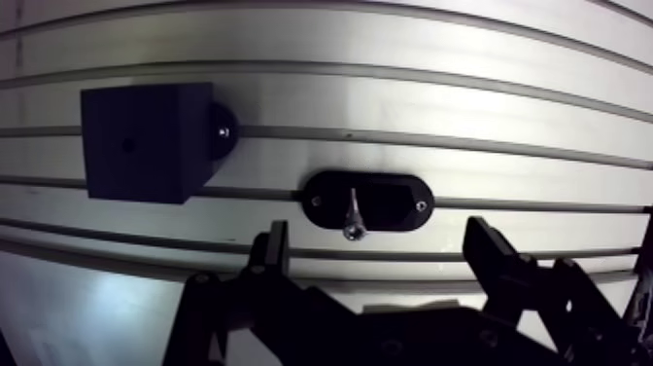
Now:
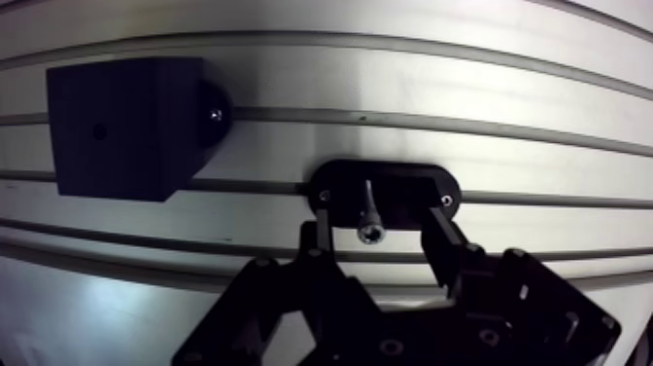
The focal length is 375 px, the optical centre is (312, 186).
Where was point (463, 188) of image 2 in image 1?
[435, 195]
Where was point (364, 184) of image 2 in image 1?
[350, 191]
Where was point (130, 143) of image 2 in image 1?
[155, 156]
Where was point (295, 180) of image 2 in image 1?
[291, 188]
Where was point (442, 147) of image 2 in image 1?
[418, 160]
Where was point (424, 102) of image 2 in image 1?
[401, 121]
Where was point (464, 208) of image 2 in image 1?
[437, 212]
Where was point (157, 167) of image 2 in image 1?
[178, 176]
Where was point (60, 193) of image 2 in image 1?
[90, 196]
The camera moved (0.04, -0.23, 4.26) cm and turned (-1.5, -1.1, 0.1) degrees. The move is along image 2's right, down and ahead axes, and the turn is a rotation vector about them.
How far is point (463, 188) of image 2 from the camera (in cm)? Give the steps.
In image 1: (435, 195)
Lens distortion: too large to triangulate
Depth ≈ 24.9 cm
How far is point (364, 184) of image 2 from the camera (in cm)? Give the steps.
In image 1: (350, 191)
Lens distortion: small
With the camera's turn undone = (350, 191) rotated by (1.5, 1.1, -0.1) degrees = (357, 181)
Parallax in x = 357 - 364 = -7 px, too small to triangulate
Depth ≈ 23.7 cm
